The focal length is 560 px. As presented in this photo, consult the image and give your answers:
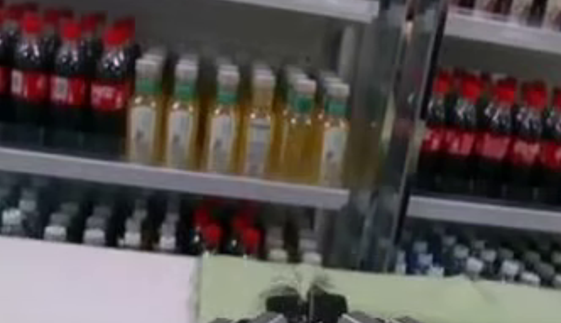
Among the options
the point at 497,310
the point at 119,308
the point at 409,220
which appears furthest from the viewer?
the point at 409,220

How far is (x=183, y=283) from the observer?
1.566 feet

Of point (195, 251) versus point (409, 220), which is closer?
point (195, 251)

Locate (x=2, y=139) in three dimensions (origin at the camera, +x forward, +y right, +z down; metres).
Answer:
(1.008, -0.509, -0.040)

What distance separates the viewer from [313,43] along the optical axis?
1370 mm

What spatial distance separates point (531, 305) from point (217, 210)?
0.766 m

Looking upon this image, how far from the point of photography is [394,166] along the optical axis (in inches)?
38.51

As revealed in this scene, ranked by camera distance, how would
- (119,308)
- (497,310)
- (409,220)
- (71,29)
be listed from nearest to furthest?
(119,308), (497,310), (71,29), (409,220)

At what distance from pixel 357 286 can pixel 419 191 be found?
0.640m

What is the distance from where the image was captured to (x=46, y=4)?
49.37 inches

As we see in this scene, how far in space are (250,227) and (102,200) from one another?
354 mm

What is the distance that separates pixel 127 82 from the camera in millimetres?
1014

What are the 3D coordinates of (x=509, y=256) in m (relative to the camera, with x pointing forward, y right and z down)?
(1.297, 0.531, 0.219)

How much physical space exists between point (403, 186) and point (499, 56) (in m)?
0.631

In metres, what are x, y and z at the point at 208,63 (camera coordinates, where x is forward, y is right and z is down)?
(1.125, -0.145, -0.197)

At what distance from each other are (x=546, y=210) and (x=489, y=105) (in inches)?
9.93

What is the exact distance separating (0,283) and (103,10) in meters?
0.962

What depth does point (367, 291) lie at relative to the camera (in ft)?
1.670

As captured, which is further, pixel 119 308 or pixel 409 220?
pixel 409 220

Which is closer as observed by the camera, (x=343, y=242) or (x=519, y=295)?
(x=519, y=295)

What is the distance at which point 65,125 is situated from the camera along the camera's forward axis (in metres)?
1.014

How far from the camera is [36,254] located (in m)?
0.483

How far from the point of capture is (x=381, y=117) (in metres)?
0.996
